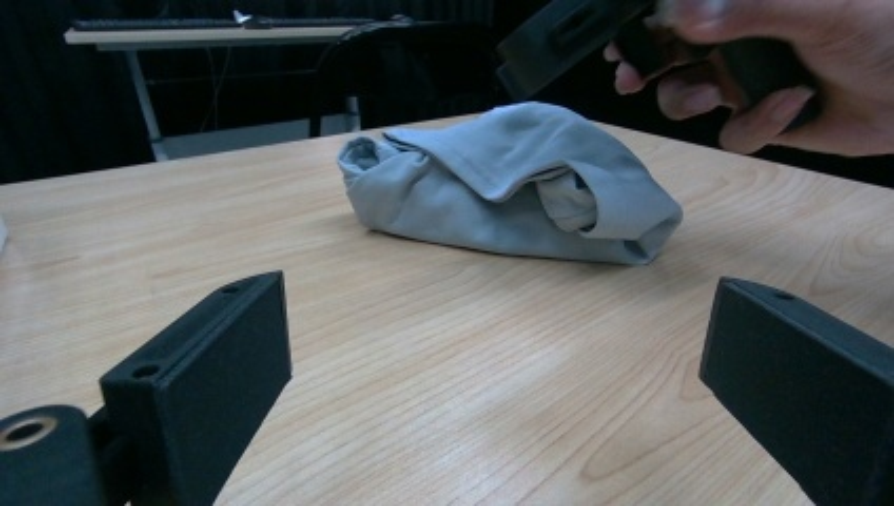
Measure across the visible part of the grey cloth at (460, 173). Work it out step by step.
Actual size ~ 19.2 cm
Endpoints: (337, 163), (665, 190)
Size in the image = sqrt((665 - 337)**2 + (190 - 163)**2) = 329 px
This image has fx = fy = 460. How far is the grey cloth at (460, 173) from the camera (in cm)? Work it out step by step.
Distance from the camera = focal length * actual size / size in the image = 460 * 19.2 / 329 = 26.8 cm
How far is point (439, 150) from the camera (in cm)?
27.7
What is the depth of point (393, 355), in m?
0.202
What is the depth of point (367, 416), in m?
0.172
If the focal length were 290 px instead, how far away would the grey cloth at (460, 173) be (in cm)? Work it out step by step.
Distance from the camera = focal length * actual size / size in the image = 290 * 19.2 / 329 = 16.9 cm
